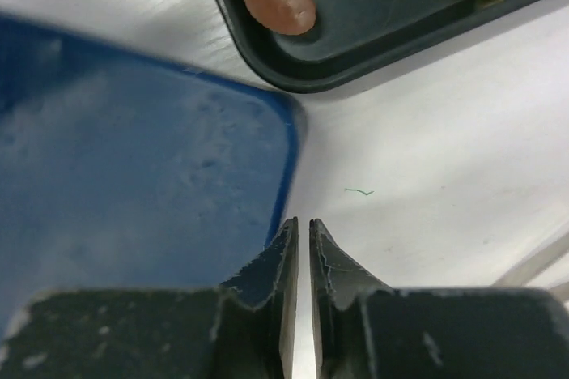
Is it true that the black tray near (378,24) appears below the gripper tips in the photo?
No.
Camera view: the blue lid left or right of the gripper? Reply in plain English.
That's left.
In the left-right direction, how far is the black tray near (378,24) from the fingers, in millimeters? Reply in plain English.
Roughly 40 millimetres to the right.
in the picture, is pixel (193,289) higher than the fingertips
No.
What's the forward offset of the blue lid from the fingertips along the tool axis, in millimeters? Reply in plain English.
64 millimetres or so.
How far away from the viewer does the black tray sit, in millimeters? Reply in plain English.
Around 186 millimetres.
